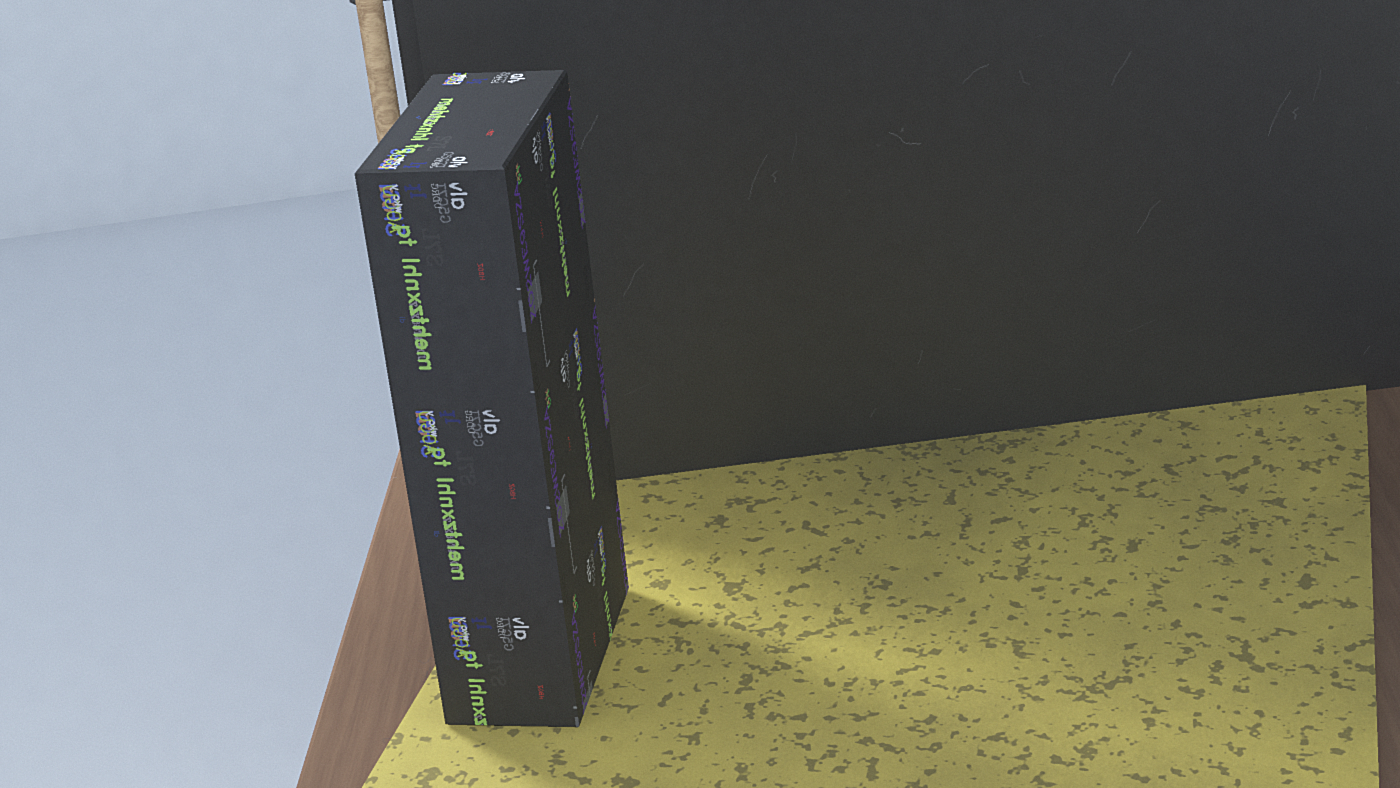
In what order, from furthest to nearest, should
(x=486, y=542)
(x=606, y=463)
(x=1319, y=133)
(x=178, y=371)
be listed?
(x=178, y=371), (x=1319, y=133), (x=606, y=463), (x=486, y=542)

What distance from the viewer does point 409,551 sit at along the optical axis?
811 millimetres

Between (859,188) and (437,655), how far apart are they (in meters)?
0.225

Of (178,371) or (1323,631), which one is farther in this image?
(178,371)

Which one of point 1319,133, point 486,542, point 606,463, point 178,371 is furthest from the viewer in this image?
point 178,371

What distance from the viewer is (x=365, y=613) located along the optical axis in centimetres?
77.6

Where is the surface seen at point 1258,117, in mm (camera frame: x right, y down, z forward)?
(193, -95, 804)

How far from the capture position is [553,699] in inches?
27.41

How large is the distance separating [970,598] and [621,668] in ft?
0.375

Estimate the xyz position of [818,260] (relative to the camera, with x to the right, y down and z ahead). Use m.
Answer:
(0.041, -0.046, 0.810)

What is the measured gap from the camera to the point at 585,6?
0.763 m

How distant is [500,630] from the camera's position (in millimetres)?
688

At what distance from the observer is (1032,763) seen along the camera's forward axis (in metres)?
0.664

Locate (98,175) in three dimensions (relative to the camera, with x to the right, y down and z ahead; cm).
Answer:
(-96.9, -35.2, 375.8)

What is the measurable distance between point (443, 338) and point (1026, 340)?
0.865 ft

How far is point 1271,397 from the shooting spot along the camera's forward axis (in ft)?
2.795

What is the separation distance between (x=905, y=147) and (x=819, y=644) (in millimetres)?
178

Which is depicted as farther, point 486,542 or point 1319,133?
point 1319,133

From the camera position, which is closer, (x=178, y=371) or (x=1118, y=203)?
(x=1118, y=203)

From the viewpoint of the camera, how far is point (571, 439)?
0.692 metres

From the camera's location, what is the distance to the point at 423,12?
758 millimetres

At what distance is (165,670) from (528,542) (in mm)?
1962

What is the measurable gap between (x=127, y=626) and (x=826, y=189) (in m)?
1.989
